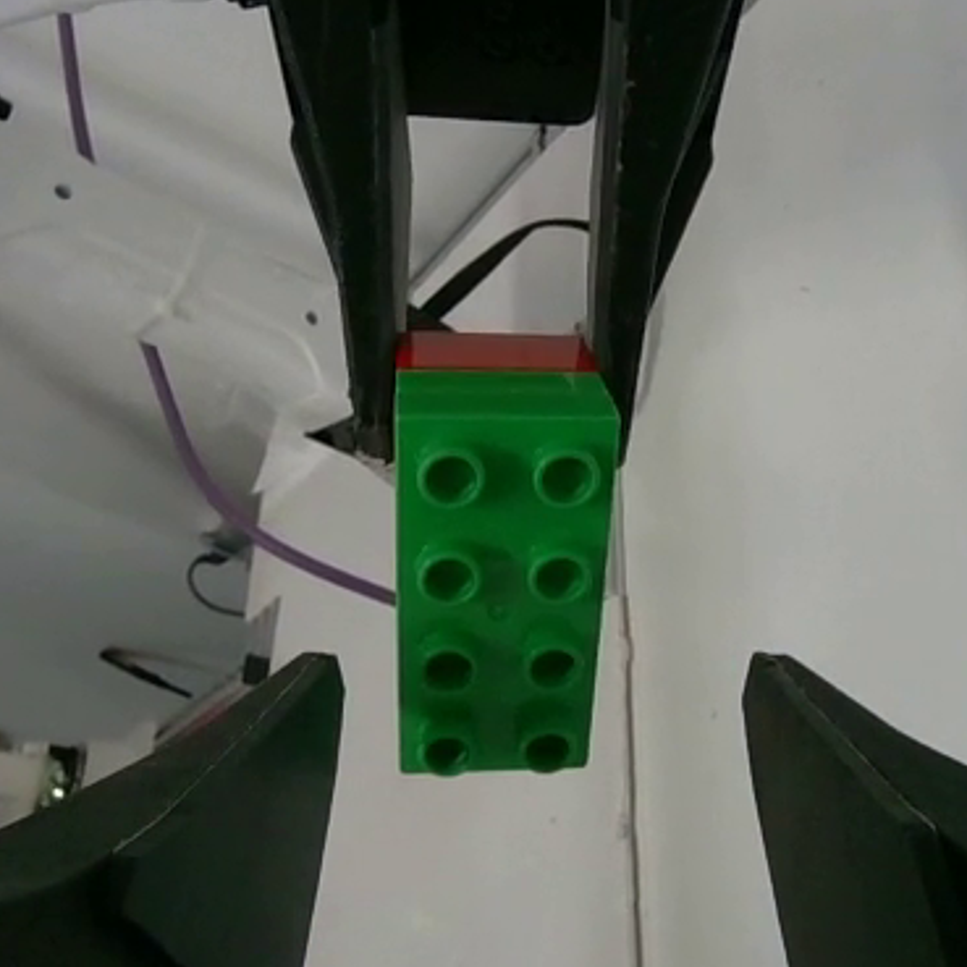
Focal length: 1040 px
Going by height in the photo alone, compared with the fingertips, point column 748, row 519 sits higher.
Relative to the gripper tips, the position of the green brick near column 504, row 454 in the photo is higher.
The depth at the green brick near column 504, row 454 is 6 inches.
